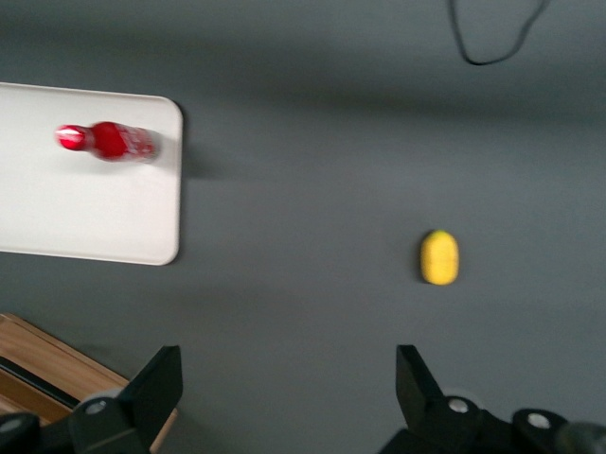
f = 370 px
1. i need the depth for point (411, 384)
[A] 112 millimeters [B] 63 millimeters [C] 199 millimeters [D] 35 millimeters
[A] 112 millimeters
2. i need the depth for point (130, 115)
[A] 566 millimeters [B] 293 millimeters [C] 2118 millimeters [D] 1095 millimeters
[A] 566 millimeters
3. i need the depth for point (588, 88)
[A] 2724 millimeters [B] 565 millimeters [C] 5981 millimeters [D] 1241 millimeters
[B] 565 millimeters
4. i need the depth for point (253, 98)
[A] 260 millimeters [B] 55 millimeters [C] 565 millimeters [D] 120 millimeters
[C] 565 millimeters
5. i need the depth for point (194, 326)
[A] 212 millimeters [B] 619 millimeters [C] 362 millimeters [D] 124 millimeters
[B] 619 millimeters
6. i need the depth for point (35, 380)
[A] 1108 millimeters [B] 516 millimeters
[B] 516 millimeters
